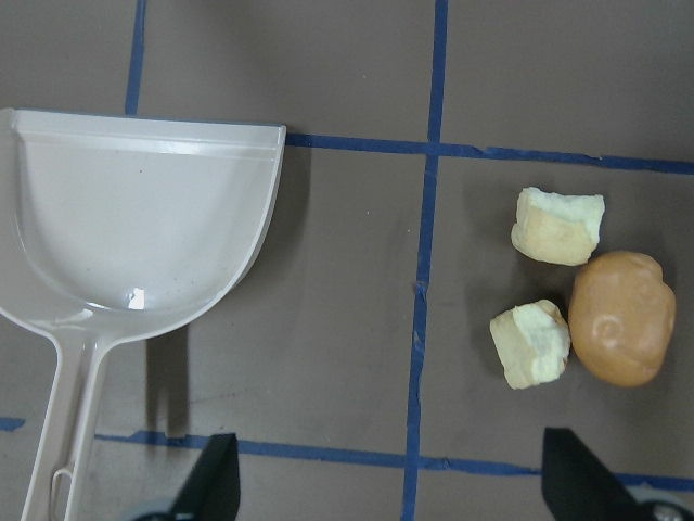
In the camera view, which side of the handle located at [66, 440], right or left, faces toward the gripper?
right

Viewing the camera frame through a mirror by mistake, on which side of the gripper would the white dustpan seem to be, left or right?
right

